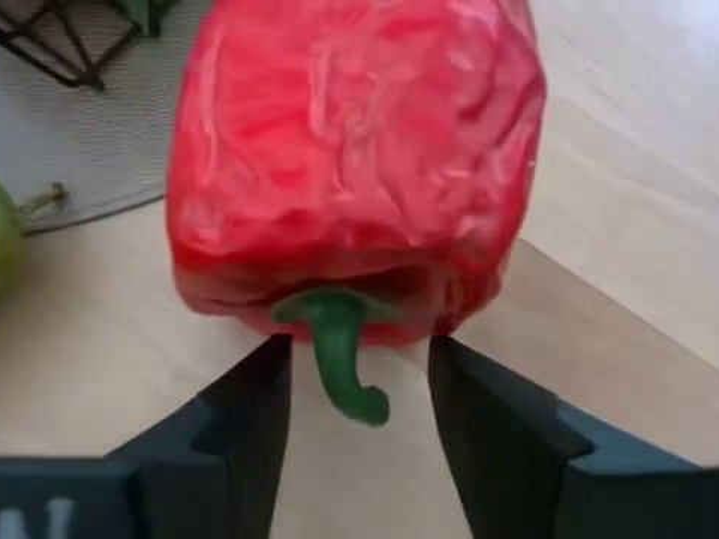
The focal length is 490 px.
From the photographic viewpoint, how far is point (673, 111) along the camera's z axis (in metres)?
0.155

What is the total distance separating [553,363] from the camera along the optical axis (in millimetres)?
131

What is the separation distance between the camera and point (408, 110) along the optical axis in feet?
0.231

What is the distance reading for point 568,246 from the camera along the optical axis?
5.53 inches

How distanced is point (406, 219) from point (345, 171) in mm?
11

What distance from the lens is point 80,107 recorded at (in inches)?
5.55

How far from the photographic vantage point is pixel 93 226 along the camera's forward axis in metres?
0.132

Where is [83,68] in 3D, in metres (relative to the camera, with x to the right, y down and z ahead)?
(-0.086, -0.063, 0.144)

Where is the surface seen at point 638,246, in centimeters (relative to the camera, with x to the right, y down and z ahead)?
(7.8, -0.7, 14.2)

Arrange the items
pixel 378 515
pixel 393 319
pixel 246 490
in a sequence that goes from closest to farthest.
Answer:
1. pixel 246 490
2. pixel 393 319
3. pixel 378 515

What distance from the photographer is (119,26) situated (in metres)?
0.146

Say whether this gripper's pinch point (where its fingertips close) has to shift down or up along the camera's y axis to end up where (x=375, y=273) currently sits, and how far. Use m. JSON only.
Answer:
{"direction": "up", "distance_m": 0.018}

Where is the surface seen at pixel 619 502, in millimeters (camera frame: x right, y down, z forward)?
(26, 23, 50)

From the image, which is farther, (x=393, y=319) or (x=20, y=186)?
(x=20, y=186)

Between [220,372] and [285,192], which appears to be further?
[220,372]

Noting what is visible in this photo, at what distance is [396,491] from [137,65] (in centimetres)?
14.4

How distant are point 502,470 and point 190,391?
81 mm

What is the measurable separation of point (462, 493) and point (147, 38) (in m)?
0.153

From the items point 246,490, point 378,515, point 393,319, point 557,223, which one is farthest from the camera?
point 557,223

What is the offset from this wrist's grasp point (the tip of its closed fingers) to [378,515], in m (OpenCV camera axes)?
(0.003, 0.041, 0.008)

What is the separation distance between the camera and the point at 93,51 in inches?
5.71

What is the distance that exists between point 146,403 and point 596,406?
0.380ft

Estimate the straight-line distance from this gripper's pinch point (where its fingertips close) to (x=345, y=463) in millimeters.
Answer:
32

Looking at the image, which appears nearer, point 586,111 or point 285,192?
point 285,192

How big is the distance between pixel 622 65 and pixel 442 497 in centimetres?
14.1

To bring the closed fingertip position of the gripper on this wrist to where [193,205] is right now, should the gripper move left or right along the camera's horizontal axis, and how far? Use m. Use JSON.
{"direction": "left", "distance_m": 0.025}

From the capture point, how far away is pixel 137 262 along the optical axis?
130mm
